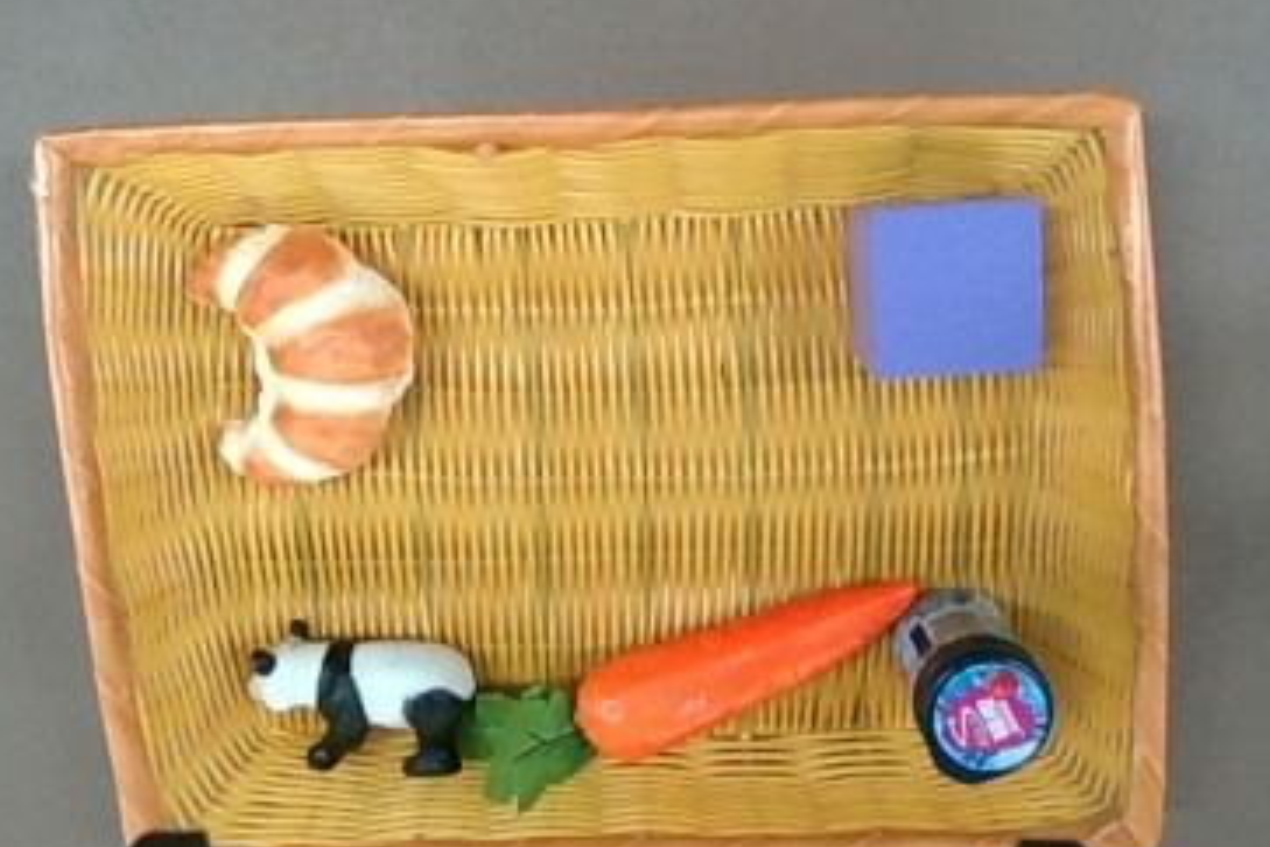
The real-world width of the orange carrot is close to 34mm.
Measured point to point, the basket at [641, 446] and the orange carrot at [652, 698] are 100mm apart.
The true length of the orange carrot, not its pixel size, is 140mm.
